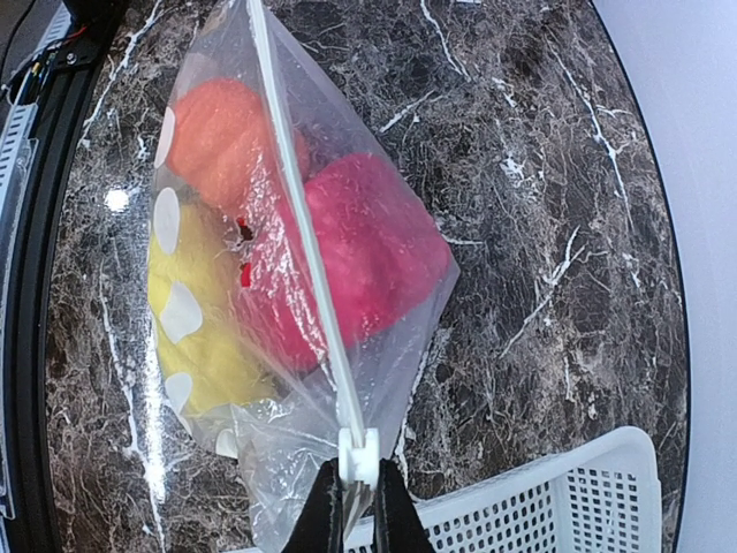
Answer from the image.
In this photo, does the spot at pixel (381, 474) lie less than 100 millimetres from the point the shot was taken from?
Yep
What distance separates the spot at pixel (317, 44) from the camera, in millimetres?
Approx. 382 millimetres
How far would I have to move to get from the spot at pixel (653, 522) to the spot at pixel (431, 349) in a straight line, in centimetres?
Approx. 25.2 centimetres
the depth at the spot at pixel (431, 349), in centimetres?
Approx. 33.0 centimetres
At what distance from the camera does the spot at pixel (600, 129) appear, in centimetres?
Approx. 40.9 centimetres
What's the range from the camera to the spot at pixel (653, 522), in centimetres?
Approx. 21.4 centimetres
